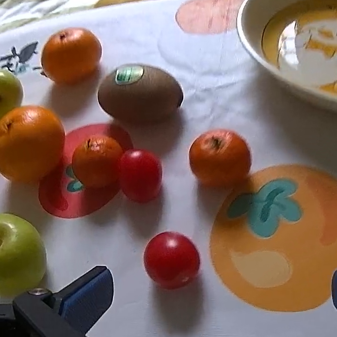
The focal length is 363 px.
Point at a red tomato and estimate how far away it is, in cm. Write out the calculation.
Location: (171, 259)
Endpoints: (158, 233), (184, 285)
Size in pixels = √((184 − 158)² + (285 − 233)²) = 58 px
True size ≈ 3.2 cm
Distance = focal length × true size / size in pixels = 363 × 3.2 / 58 = 20.0 cm
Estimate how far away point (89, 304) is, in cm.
10.5
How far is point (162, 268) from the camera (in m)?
0.187
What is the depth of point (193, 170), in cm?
22.5
